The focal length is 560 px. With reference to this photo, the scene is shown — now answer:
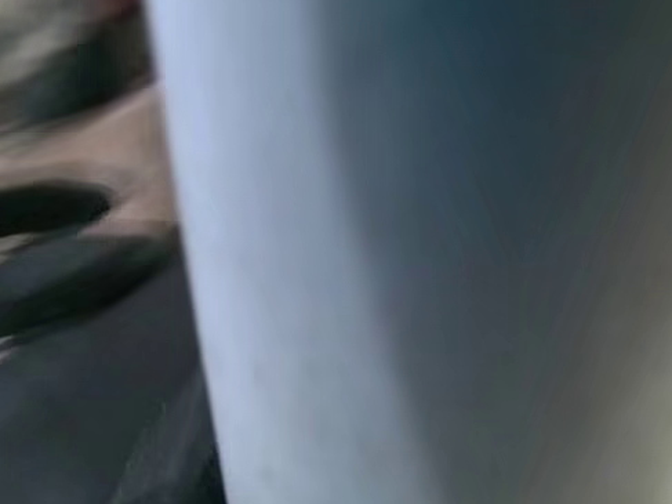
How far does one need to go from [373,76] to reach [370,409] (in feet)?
0.14

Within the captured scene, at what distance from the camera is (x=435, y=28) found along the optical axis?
0.234ft

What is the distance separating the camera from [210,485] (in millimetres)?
76

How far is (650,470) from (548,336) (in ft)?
0.06

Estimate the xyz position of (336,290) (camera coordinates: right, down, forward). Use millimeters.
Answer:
(0, 5, 78)

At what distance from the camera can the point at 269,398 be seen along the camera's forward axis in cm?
7.5

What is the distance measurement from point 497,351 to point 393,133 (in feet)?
0.11

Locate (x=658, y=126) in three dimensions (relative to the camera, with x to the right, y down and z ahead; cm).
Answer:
(4.2, -1.6, 7.1)

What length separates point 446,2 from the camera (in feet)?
0.23

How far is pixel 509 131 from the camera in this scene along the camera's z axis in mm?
71

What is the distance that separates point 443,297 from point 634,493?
0.03 m

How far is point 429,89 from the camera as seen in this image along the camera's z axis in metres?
0.07

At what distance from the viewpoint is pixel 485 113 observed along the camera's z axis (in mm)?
72

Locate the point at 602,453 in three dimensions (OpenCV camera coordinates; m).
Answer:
(0.031, 0.023, 0.065)

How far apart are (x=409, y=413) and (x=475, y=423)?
10mm

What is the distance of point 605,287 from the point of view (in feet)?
0.25

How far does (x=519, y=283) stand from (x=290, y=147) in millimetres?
47

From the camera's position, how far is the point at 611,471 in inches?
2.52
